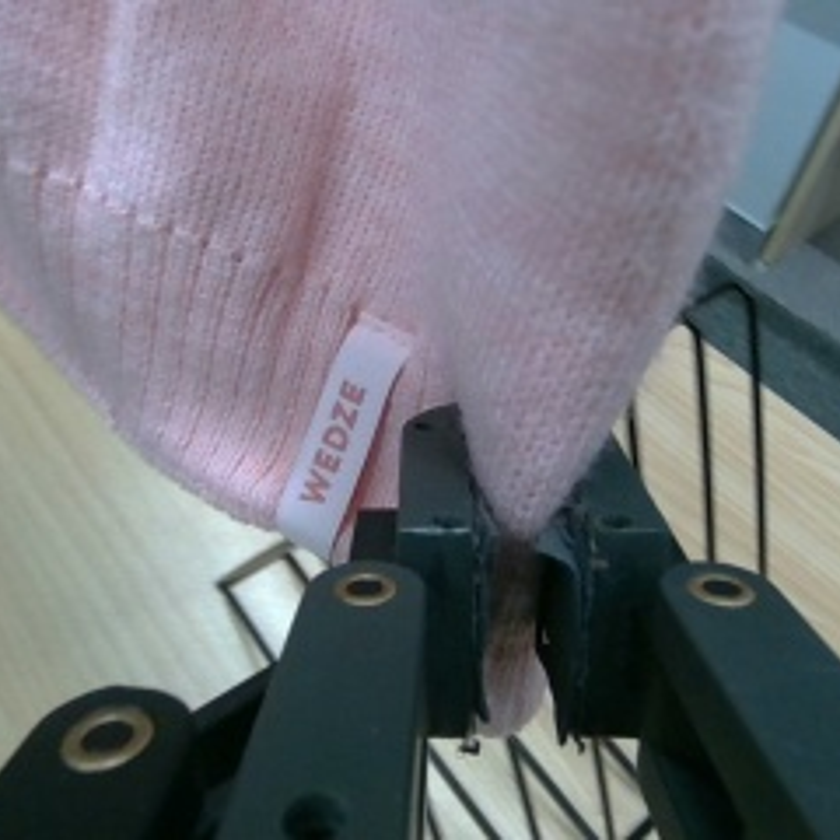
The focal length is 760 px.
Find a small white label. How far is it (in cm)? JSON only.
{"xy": [348, 435], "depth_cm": 13.1}
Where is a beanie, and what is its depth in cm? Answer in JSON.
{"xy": [274, 211], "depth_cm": 12.4}
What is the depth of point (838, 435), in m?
1.208
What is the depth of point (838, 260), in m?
1.483
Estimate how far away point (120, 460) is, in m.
0.385
